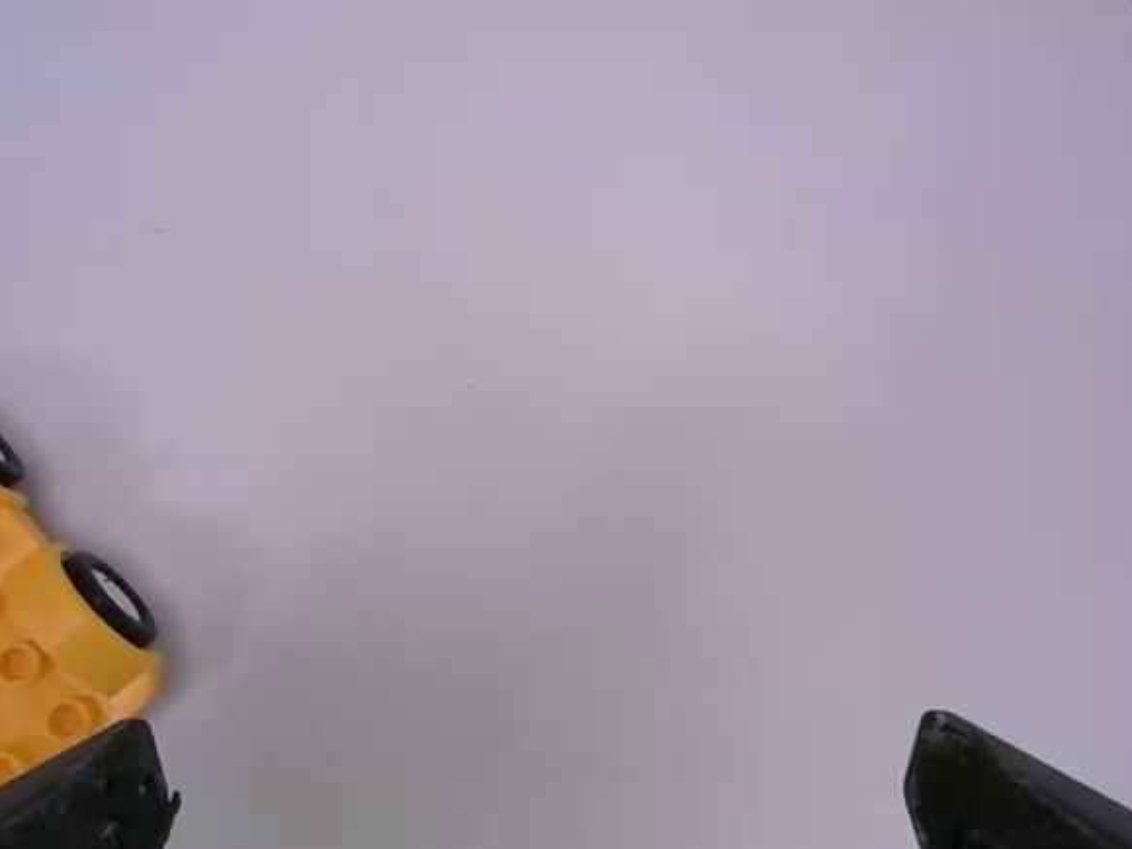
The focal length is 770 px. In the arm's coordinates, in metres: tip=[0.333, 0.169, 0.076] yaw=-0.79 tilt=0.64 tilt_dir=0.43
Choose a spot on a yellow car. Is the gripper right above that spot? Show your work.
Yellow car: at (28, 636)
Going straight down, the gripper lands at: (435, 670)
Error right in the picture ~ -0.088 m
Error up in the picture ~ 0.013 m
Picture right, in the arm's axes = (cos(yaw), sin(yaw)) = (cos(-0.79), sin(-0.79)) = (0.704, -0.710)
Picture up, in the arm's axes = (-sin(yaw), cos(yaw)) = (0.710, 0.704)
Move = error right * picture right + error up * picture up = -0.088 * (0.704, -0.710) + 0.013 * (0.710, 0.704) = (-0.053, 0.072) m
Goal = tip + move = (0.333, 0.169) + (-0.053, 0.072) = (0.280, 0.241) m
Distance to move = sqrt((-0.053)**2 + 0.072**2) = 0.089 m
Lined up (within 0.02 m)? 0.089 >= 0.02, so no
